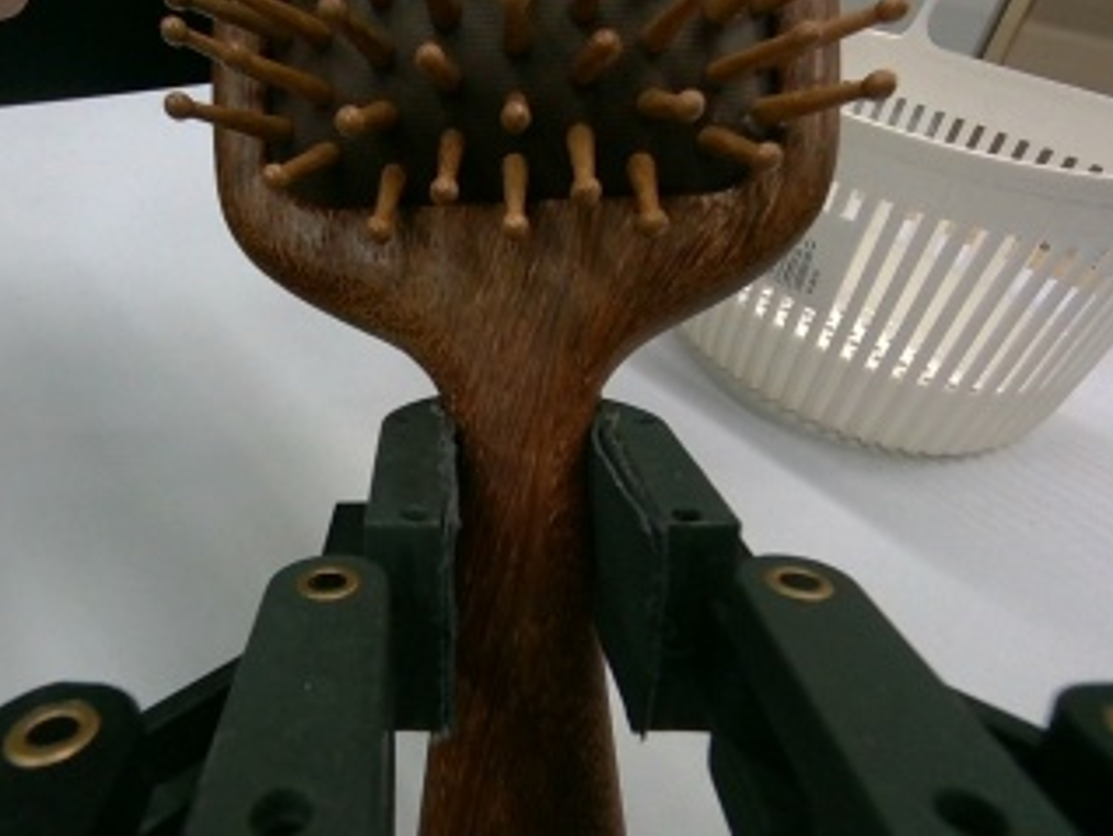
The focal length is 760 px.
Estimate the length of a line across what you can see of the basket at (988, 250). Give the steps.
Real span ≈ 14.4 cm
Edges: (852, 439), (1056, 84)
Span in the image = √((1056 - 852)² + (439 - 84)²) = 409 px
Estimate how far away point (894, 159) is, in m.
0.204
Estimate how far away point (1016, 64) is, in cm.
117.7
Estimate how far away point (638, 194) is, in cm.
7.3
